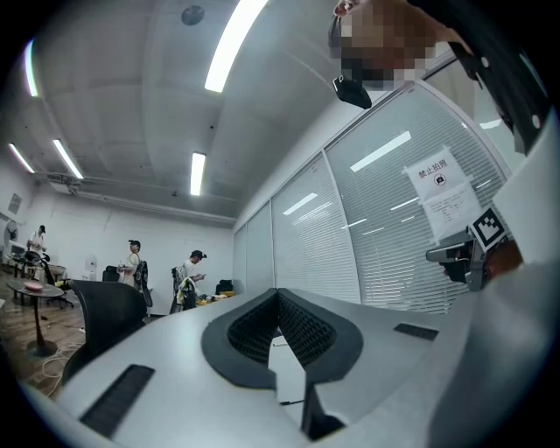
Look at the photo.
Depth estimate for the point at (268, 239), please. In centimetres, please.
197.5 cm
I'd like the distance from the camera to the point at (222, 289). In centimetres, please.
329.4 cm
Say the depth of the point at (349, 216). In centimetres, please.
92.9 cm
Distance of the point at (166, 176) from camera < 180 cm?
No
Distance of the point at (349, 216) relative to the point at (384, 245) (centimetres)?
33.1 cm
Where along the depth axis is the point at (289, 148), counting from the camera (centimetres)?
180.5 cm
